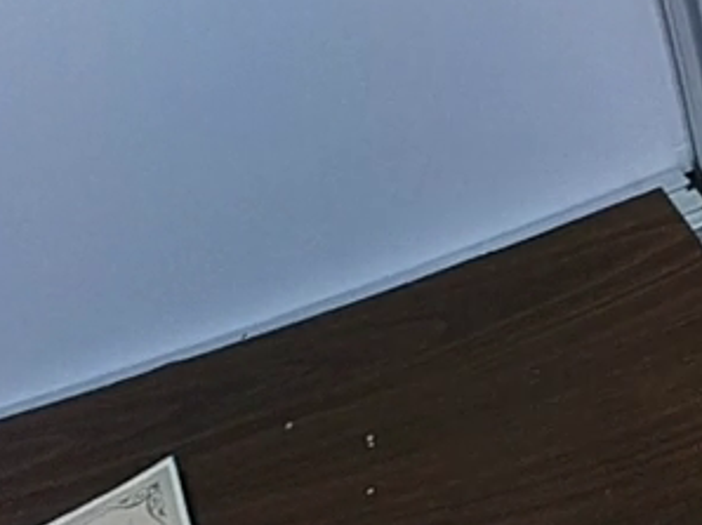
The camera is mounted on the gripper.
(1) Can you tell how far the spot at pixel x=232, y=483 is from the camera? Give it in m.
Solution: Roughly 0.450 m.
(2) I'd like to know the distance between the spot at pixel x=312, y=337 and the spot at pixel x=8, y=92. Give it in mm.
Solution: Roughly 261 mm.
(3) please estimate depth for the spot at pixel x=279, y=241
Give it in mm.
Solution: Roughly 556 mm.
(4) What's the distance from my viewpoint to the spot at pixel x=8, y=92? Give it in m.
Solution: Roughly 0.490 m.
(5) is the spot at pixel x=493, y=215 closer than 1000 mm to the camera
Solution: Yep.
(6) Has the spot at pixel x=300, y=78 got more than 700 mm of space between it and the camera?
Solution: Nope.
